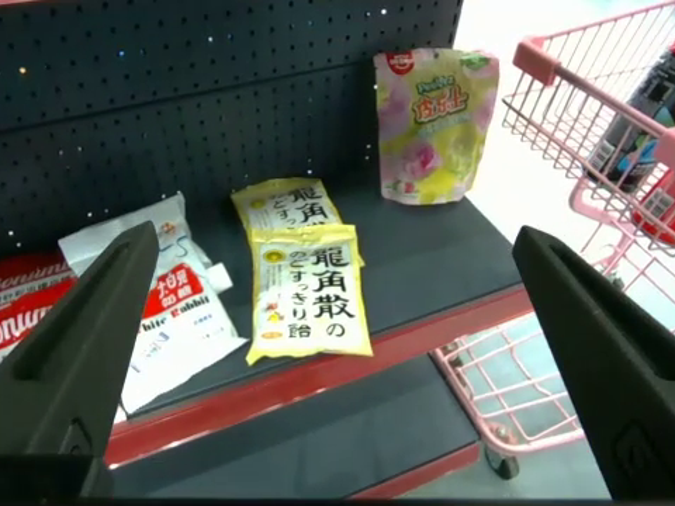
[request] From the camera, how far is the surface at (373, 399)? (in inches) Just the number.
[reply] 34.6
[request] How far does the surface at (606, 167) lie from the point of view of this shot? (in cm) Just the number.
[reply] 54.6
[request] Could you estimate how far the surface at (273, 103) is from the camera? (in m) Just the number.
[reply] 0.608
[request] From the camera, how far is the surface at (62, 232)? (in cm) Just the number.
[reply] 58.9
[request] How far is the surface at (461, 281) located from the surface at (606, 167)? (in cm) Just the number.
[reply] 20.4
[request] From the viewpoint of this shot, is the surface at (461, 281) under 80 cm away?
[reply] Yes
